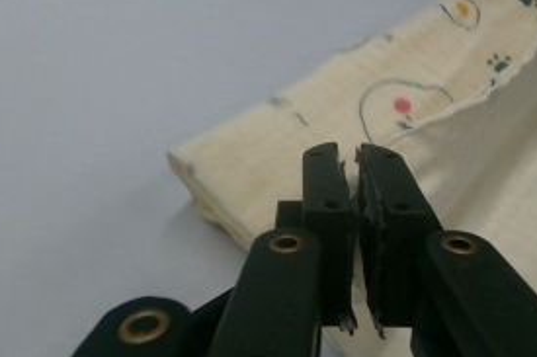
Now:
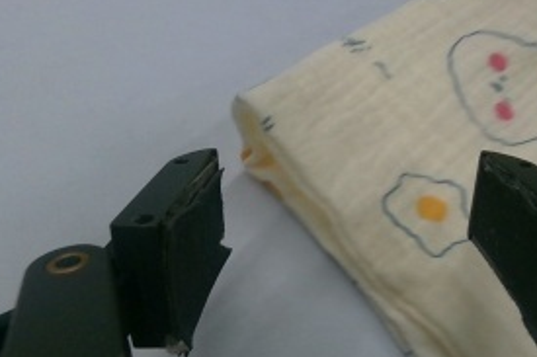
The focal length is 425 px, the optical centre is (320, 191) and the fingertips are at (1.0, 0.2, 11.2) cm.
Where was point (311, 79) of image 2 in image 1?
[232, 132]
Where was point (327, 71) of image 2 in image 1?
[249, 125]
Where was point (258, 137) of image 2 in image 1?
[190, 183]
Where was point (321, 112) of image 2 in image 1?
[242, 156]
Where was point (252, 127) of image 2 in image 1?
[185, 176]
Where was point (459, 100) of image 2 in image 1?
[367, 138]
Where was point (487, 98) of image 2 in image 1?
[391, 135]
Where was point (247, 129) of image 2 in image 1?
[183, 178]
